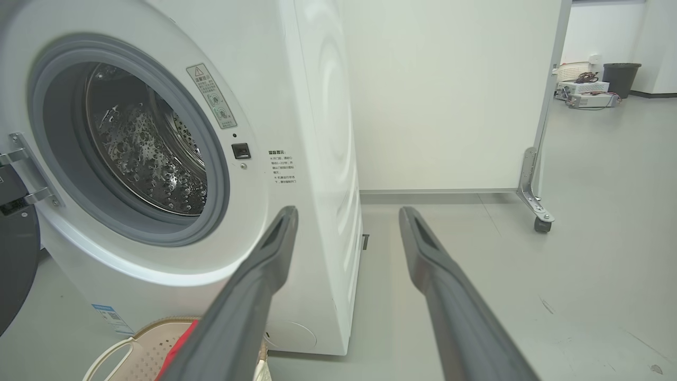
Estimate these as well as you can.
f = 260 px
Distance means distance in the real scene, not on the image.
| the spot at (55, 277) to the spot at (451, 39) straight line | 1.49 m |
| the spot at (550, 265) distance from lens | 0.69 m |
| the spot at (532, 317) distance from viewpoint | 0.56 m |
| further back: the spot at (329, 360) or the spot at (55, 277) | the spot at (55, 277) |
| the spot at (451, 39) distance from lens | 0.72 m |
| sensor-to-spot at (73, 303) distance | 0.73 m |
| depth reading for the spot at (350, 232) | 0.60 m |
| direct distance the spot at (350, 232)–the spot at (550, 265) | 0.56 m |
